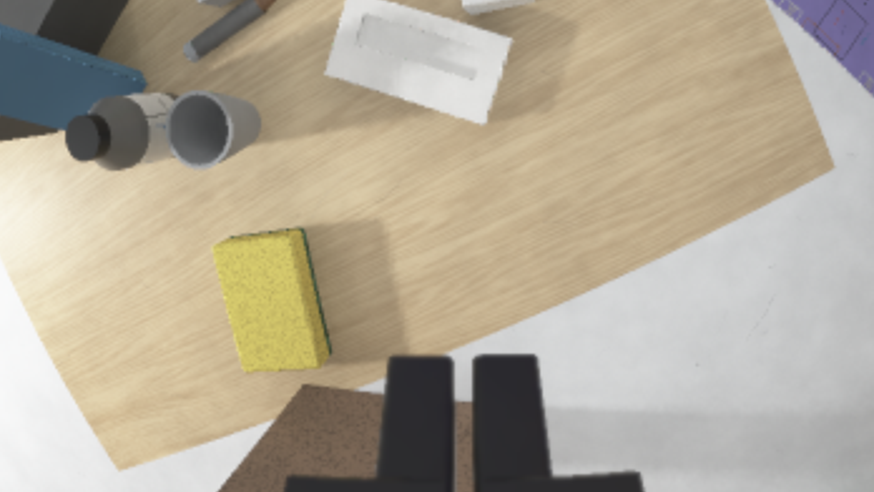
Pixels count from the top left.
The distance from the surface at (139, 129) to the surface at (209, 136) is 61 millimeters.
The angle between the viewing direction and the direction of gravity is 17 deg.
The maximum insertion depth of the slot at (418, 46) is 6 millimeters.
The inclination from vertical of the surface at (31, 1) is 90 deg.
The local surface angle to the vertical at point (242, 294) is 90 deg.
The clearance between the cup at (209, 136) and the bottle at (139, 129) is 13 millimeters.
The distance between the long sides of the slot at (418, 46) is 22 millimeters.
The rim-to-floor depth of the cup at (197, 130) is 58 millimeters.
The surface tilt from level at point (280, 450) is 90 deg.
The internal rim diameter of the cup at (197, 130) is 46 millimeters.
